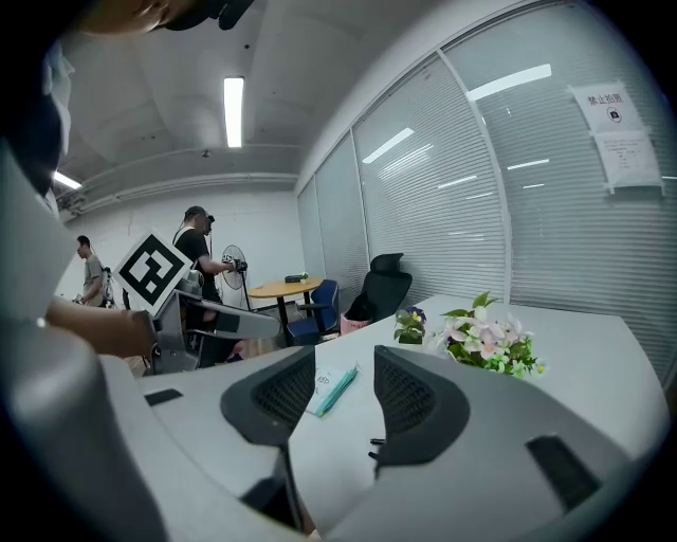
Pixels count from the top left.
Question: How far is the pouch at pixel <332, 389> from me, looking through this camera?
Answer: approx. 33.6 centimetres

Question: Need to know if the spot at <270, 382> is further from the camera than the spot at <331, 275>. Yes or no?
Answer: no

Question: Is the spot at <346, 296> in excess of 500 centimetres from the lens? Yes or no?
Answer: no

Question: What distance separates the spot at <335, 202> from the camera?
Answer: approx. 191.1 centimetres

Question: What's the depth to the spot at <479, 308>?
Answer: approx. 24.0 centimetres

